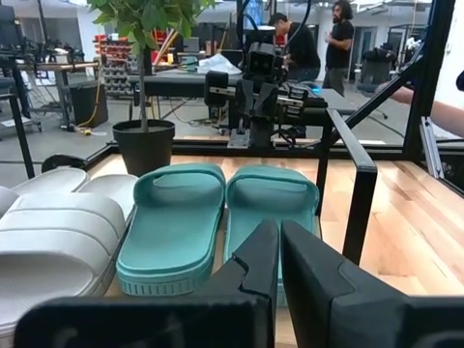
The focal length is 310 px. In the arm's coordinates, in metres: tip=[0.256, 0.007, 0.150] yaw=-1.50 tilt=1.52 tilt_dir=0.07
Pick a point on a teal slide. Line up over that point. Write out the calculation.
Teal slide: at (272, 193)
Going straight down, the gripper lands: below the picture
Error right in the picture ≈ 0.016 m
Error up in the picture ≈ 0.223 m
Picture right, in the arm's axes = (cos(yaw), sin(yaw)) = (cos(-1.50), sin(-1.50)) = (0.071, -0.997)
Picture up, in the arm's axes = (-sin(yaw), cos(yaw)) = (0.997, 0.071)
Move = error right × picture right + error up × picture up = 0.016 × (0.071, -0.997) + 0.223 × (0.997, 0.071) = (0.223, 0.000) m
Target = tip + move = (0.256, 0.007) + (0.223, 0.000) = (0.479, 0.007) m
Length of the move = √(0.223² + 0.000²) = 0.223 m
Lined up already (within 0.02 m)? 0.223 ≥ 0.02, so no
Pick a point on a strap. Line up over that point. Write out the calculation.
Strap: at (70, 246)
Going straight down, the gripper lands: below the picture
Error right in the picture ≈ -0.161 m
Error up in the picture ≈ 0.126 m
Picture right, in the arm's axes = (cos(yaw), sin(yaw)) = (cos(-1.50), sin(-1.50)) = (0.071, -0.997)
Picture up, in the arm's axes = (-sin(yaw), cos(yaw)) = (0.997, 0.071)
Move = error right × picture right + error up × picture up = -0.161 × (0.071, -0.997) + 0.126 × (0.997, 0.071) = (0.114, 0.169) m
Target = tip + move = (0.256, 0.007) + (0.114, 0.169) = (0.370, 0.176) m
Length of the move = √(0.114² + 0.169²) = 0.204 m
Lined up already (within 0.02 m)? 0.204 ≥ 0.02, so no
